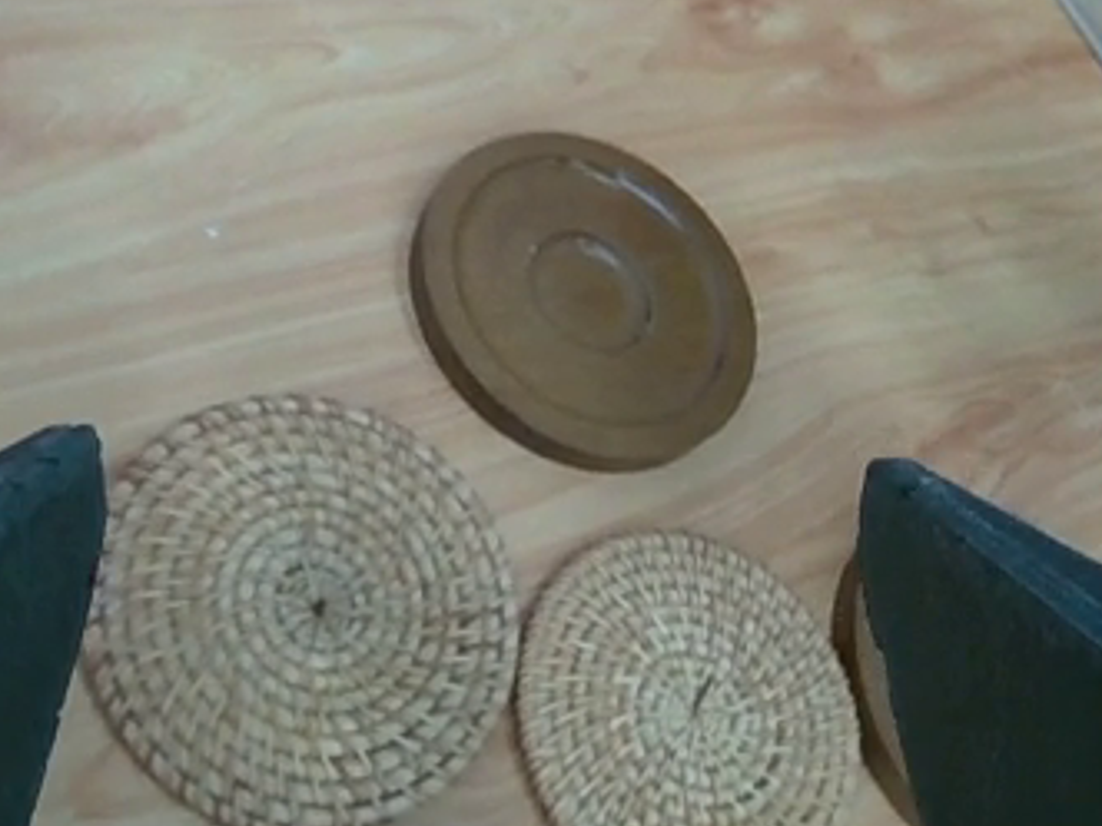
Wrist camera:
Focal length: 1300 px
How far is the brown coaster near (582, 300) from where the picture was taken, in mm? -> ~382 millimetres
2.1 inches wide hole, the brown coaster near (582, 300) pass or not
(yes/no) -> no
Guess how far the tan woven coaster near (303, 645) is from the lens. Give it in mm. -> ~306 millimetres
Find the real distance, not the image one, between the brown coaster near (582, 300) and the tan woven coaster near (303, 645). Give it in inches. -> ~5.2 inches
